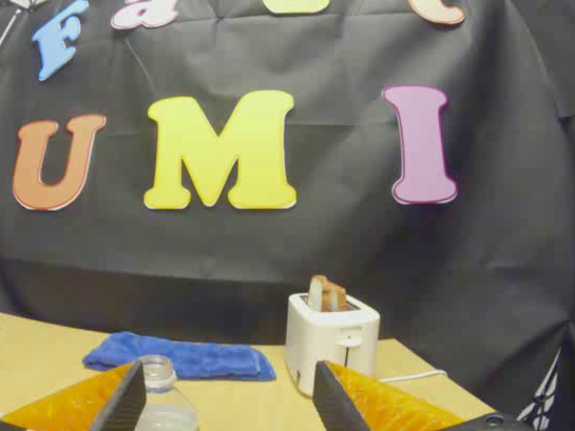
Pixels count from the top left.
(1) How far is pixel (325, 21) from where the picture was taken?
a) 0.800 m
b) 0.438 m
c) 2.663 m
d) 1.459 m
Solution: a
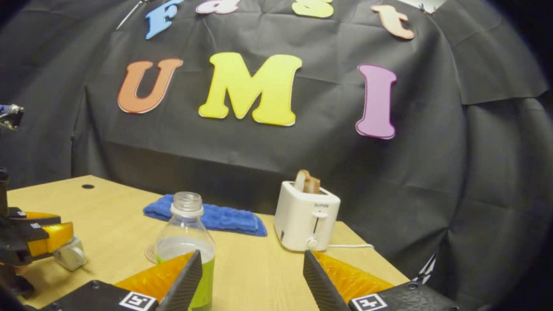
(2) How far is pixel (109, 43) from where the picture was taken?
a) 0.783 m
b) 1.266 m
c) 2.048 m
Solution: a
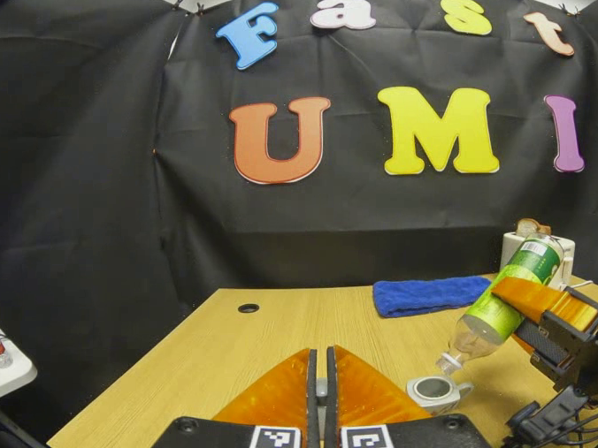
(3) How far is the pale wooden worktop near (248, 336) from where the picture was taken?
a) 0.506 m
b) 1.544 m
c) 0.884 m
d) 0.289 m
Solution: a
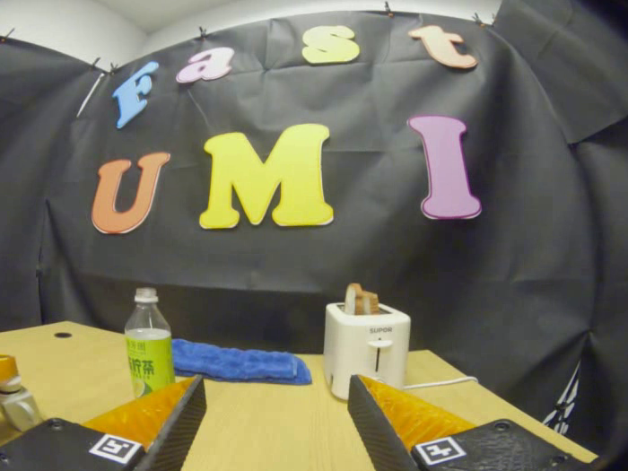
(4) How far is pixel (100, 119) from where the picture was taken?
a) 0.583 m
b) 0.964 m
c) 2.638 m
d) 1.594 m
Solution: b
